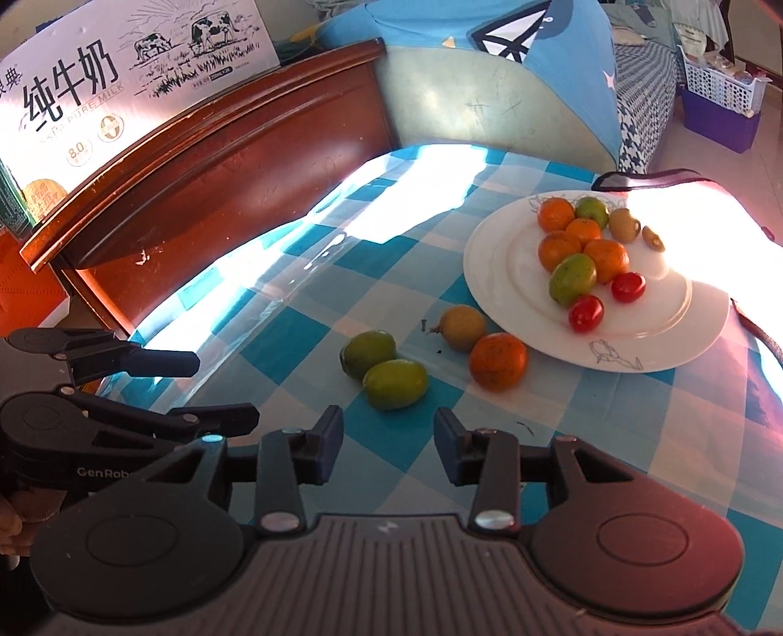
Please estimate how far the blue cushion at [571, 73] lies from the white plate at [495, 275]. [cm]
25.5

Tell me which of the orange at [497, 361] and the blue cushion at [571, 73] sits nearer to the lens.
orange

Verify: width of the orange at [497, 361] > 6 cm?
No.

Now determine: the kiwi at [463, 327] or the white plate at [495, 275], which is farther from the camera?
white plate

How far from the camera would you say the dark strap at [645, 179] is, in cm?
27.3

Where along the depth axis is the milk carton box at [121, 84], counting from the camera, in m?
0.236

